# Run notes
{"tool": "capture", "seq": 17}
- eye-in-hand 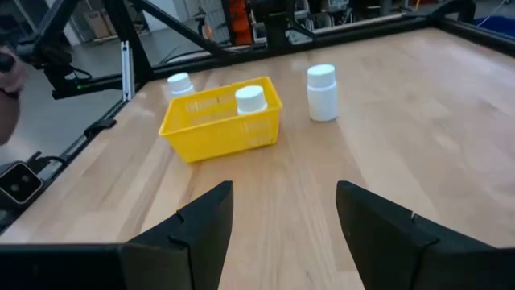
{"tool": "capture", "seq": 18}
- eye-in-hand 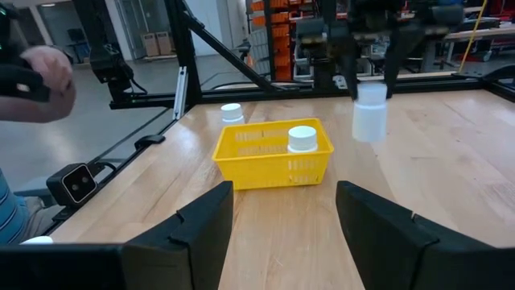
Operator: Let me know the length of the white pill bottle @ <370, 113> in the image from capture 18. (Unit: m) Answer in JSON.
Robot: {"estimate_m": 0.075}
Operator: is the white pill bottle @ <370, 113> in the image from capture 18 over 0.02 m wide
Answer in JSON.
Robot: {"estimate": true}
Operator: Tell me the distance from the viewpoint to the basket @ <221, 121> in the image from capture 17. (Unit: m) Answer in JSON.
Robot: {"estimate_m": 0.306}
